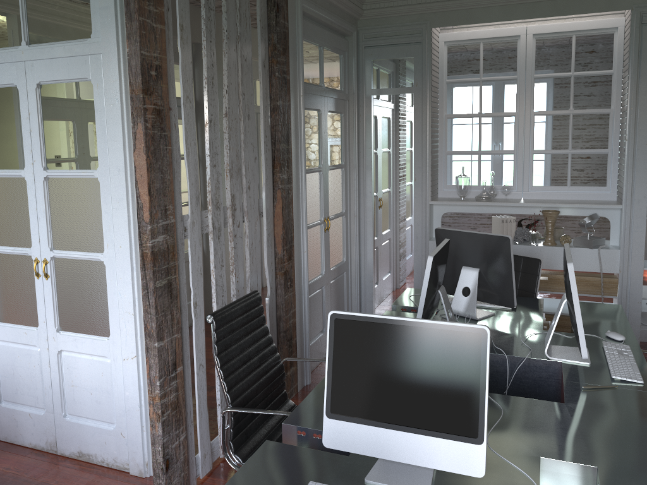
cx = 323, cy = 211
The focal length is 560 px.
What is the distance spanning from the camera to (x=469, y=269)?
125 inches

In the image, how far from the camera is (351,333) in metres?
1.70

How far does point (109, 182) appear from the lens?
2.79m

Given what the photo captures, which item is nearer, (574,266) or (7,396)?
(7,396)

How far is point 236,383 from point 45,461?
1.52 meters

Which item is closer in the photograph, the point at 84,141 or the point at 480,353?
the point at 480,353

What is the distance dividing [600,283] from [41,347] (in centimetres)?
398

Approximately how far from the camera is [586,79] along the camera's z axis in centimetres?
461

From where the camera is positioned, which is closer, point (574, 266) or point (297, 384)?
point (297, 384)

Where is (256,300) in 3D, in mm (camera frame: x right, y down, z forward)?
(-320, 427, 2683)

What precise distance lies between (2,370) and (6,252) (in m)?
0.72

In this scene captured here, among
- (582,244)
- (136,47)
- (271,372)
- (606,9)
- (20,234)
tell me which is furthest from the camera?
(582,244)

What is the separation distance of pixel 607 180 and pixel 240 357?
3570mm

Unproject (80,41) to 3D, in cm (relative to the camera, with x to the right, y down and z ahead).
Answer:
(-120, -84, 276)

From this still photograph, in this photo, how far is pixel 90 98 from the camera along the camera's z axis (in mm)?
2792

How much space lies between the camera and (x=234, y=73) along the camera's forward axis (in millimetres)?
3083

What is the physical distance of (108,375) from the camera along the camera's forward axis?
2.97 m

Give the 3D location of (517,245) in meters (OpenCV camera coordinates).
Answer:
(1.61, 0.29, 4.62)

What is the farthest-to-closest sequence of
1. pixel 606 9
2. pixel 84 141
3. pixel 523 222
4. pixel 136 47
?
1. pixel 523 222
2. pixel 606 9
3. pixel 84 141
4. pixel 136 47

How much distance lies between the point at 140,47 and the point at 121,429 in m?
1.97

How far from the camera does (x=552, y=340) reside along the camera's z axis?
109 inches

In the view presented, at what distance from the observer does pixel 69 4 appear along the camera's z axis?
277cm

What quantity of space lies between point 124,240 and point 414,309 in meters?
1.71
